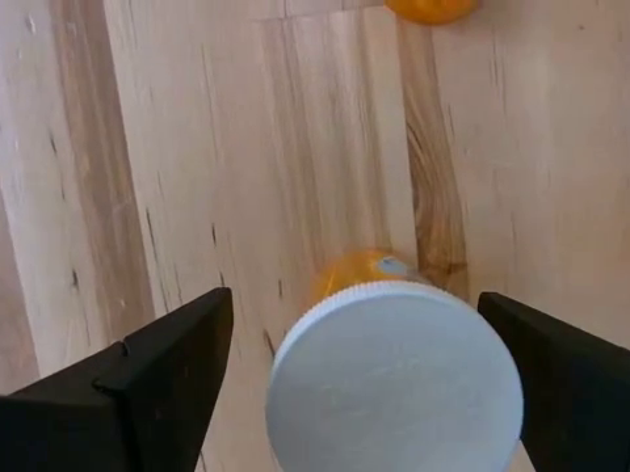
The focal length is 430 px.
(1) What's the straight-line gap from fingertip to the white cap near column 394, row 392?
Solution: I'd put it at 1.5 inches.
